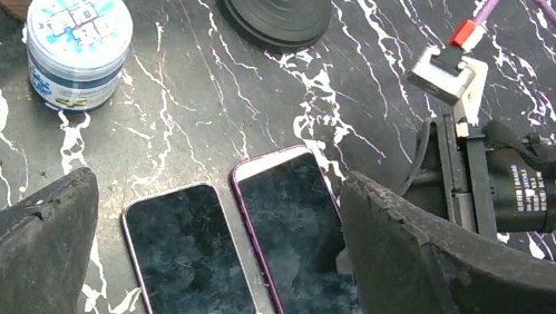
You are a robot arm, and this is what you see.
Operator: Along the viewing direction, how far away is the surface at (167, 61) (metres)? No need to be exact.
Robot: 0.38
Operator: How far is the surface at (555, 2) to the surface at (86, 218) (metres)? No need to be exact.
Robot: 0.69
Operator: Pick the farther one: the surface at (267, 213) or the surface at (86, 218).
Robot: surface at (267, 213)
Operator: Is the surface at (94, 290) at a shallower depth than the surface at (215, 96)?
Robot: Yes.
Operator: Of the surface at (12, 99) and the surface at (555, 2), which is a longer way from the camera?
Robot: surface at (555, 2)
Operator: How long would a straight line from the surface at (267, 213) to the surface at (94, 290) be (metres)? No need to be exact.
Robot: 0.13
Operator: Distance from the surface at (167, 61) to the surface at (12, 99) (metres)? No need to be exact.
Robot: 0.12
